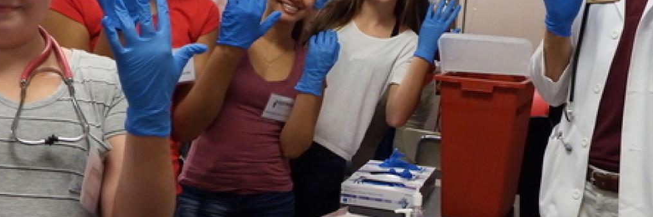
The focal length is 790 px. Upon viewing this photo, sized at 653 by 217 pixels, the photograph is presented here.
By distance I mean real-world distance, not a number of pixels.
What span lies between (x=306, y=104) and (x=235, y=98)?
19 cm

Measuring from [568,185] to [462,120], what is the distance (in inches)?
16.3

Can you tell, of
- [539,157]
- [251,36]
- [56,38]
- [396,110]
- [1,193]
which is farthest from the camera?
[539,157]

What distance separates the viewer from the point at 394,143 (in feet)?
10.5

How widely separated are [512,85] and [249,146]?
680mm

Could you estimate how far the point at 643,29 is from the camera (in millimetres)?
1564

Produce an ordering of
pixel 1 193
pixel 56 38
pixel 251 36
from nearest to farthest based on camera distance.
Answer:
pixel 1 193
pixel 56 38
pixel 251 36

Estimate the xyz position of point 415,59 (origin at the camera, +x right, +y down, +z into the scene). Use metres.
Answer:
(0.27, -0.15, 2.39)

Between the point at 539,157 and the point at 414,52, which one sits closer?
the point at 414,52

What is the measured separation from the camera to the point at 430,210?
2.20 meters

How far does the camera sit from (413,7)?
8.25ft

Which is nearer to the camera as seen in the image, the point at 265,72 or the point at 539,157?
the point at 265,72

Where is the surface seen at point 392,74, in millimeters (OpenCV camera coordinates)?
(204, -106, 2436)

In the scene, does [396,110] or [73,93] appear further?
[396,110]

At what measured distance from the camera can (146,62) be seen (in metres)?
1.02

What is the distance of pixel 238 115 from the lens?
79.4 inches

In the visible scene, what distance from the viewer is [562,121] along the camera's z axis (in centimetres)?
174

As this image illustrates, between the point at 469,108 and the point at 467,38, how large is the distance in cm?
27

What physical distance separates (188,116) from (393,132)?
3.88 feet

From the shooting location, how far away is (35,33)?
45.2 inches

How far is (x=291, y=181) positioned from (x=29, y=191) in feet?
3.56

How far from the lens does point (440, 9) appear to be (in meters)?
2.41

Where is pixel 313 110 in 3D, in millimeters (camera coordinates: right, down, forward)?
(-33, 5, 2076)
